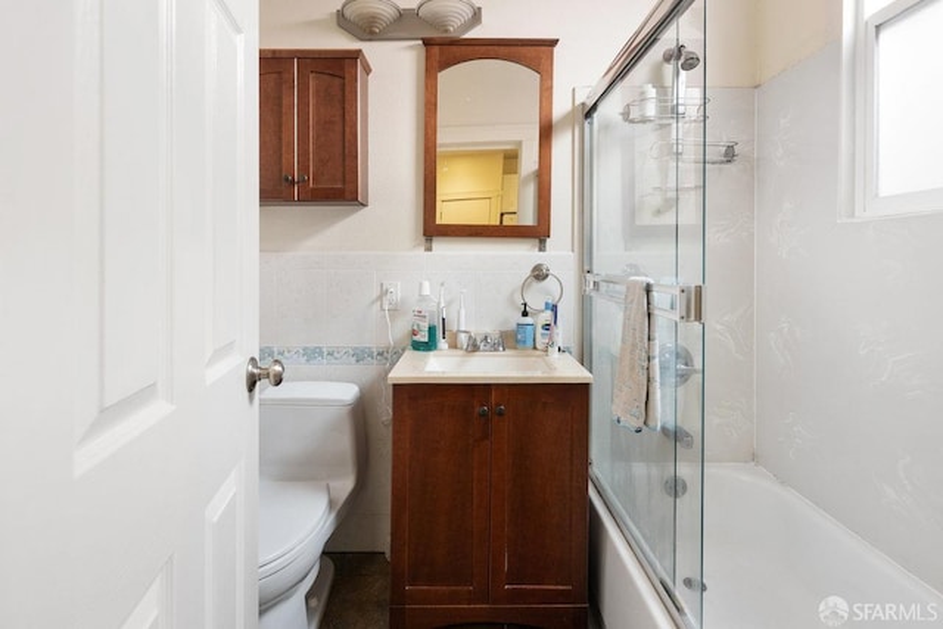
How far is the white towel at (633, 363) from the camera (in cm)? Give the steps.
Edge pixels: (643, 277), (631, 429)
True size ≈ 39.4 cm
Size in the image = √((643 − 631)² + (429 − 277)²) = 152 px
Focal length ≈ 510 px
Distance = focal length × true size / size in the image = 510 × 39.4 / 152 = 132.2 cm
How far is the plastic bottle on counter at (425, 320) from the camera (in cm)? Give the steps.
Edge pixels: (424, 280), (424, 351)
True size ≈ 27.5 cm
Size in the image = 351 − 280 = 71 px
Distance = focal length × true size / size in the image = 510 × 27.5 / 71 = 197.5 cm
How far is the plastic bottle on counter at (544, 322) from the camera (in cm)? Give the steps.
Edge pixels: (550, 300), (538, 350)
True size ≈ 19.8 cm
Size in the image = √((550 − 538)² + (350 − 300)²) = 51 px
Distance = focal length × true size / size in the image = 510 × 19.8 / 51 = 198.0 cm
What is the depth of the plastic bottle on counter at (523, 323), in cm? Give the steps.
Edge pixels: (524, 302), (524, 349)
True size ≈ 18.4 cm
Size in the image = 349 − 302 = 47 px
Distance = focal length × true size / size in the image = 510 × 18.4 / 47 = 199.7 cm
